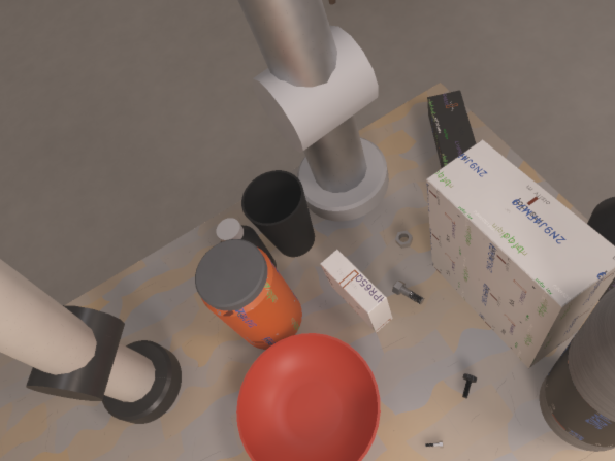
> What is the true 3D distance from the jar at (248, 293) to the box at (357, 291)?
Estimated: 13.1 cm.
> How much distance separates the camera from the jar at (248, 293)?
Roughly 51.0 cm.
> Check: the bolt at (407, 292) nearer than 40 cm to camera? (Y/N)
N
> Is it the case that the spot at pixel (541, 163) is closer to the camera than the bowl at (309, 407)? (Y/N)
N
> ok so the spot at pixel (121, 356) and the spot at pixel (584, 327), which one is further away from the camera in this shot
The spot at pixel (121, 356), it's more distant.
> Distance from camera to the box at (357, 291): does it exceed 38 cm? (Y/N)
Y
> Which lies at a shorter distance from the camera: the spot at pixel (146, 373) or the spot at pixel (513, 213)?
The closer one is the spot at pixel (513, 213).
